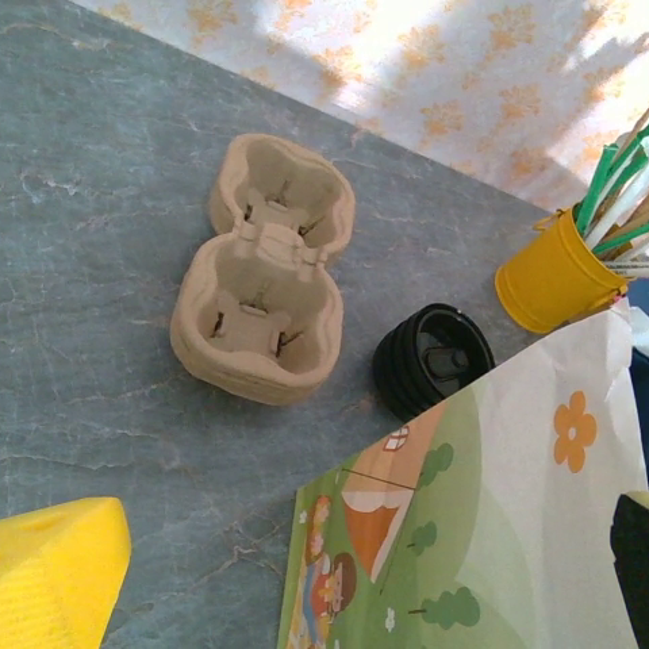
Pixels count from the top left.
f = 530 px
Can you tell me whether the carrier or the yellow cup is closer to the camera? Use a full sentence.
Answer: Comparing the carrier with the yellow cup, the nearer to the camera is the carrier.
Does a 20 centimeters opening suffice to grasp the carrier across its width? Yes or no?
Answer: yes
